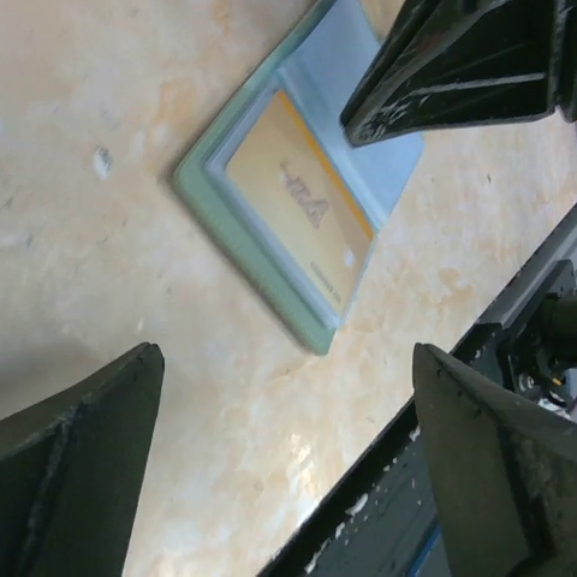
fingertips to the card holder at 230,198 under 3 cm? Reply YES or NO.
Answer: NO.
